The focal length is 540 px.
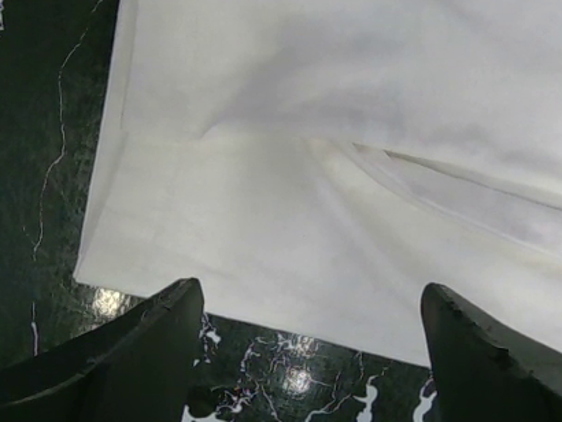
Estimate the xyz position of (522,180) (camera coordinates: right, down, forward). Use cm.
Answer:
(12.6, -1.6, 26.9)

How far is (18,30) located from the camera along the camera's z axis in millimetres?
247

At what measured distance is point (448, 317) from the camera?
0.124 m

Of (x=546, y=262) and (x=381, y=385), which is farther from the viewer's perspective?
(x=381, y=385)

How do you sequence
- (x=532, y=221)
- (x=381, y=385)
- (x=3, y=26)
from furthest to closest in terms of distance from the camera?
(x=381, y=385)
(x=532, y=221)
(x=3, y=26)

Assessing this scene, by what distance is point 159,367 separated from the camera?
10.9 centimetres

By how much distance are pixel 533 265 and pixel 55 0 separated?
10.49 inches

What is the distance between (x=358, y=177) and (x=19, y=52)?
0.165 m

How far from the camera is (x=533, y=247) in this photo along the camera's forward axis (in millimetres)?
270

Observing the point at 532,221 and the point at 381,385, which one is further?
the point at 381,385

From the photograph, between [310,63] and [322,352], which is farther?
[322,352]

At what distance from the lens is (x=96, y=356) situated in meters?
0.089

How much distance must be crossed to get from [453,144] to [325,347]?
0.126m

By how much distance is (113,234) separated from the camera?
0.864 feet

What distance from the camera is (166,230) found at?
26.5 centimetres

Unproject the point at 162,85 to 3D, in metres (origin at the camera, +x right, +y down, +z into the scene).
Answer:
(-0.054, -0.057, 0.251)

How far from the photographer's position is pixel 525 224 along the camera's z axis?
0.270 metres

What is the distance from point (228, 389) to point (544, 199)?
7.76 inches

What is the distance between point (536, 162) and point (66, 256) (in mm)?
242

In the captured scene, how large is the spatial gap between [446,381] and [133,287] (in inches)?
7.13

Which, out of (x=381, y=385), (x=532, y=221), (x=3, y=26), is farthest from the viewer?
(x=381, y=385)

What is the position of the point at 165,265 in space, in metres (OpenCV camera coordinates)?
(-0.056, 0.027, 0.266)

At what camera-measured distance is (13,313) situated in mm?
273
